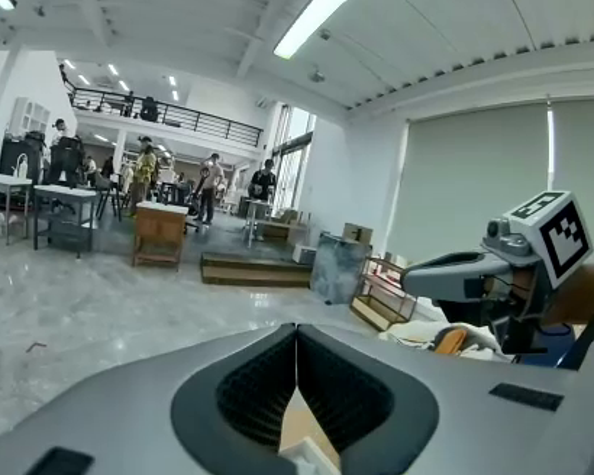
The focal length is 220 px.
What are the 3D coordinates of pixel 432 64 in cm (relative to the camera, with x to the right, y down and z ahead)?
(150.9, -188.0, 176.1)

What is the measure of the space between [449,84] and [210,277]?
3.573 m

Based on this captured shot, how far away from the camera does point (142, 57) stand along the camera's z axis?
1.957 metres

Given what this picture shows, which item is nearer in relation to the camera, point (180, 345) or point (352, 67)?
point (180, 345)

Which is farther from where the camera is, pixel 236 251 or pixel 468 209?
pixel 236 251

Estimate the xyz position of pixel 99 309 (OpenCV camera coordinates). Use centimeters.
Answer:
(-160.8, 61.7, 139.4)

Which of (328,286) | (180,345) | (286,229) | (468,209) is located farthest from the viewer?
(286,229)

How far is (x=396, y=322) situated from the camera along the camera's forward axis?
2.150m

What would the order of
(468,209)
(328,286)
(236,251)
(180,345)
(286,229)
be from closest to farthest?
(180,345)
(468,209)
(328,286)
(236,251)
(286,229)

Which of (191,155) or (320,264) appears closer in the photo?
(320,264)

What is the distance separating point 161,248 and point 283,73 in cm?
300.5

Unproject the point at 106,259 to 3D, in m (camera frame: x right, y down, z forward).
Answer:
(-2.393, 0.323, 2.243)

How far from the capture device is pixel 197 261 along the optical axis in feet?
10.000

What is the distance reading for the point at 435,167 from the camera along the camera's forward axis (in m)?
2.314

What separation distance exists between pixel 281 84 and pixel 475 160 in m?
2.760

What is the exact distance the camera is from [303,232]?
4.378 meters

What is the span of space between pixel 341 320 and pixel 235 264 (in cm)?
153.1

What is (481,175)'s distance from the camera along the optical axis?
5.981 ft

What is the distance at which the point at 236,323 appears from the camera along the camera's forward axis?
6.115 feet

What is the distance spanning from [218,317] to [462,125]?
129.36 inches

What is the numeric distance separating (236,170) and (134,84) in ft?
11.290

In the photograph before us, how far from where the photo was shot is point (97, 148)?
4.007 m

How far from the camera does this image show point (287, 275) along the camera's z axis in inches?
121.89
